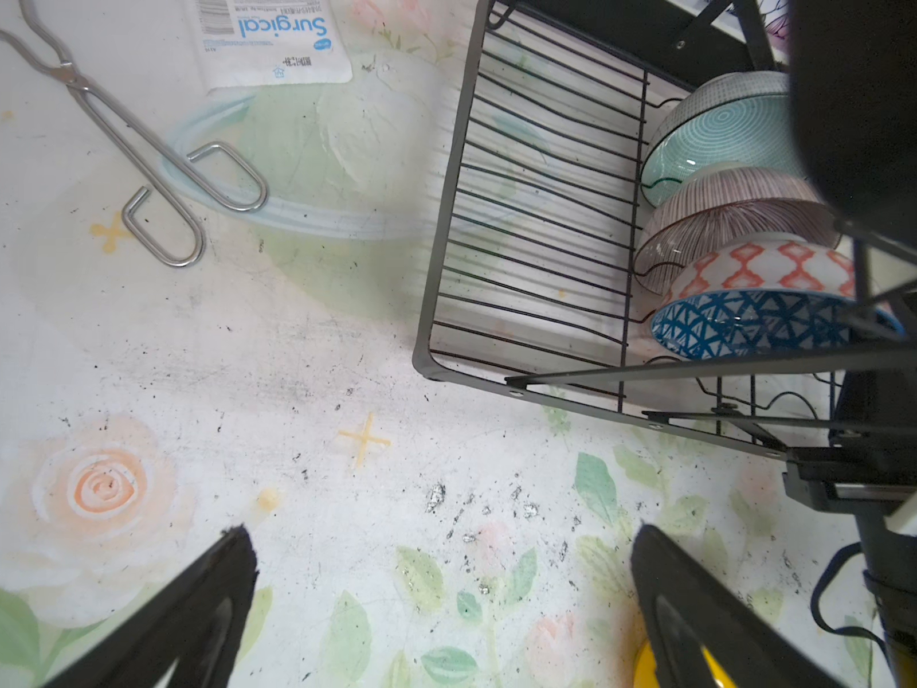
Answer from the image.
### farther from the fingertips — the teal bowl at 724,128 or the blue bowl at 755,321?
teal bowl

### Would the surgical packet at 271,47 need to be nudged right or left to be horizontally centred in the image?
right

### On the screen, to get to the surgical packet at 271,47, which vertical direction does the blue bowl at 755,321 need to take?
up

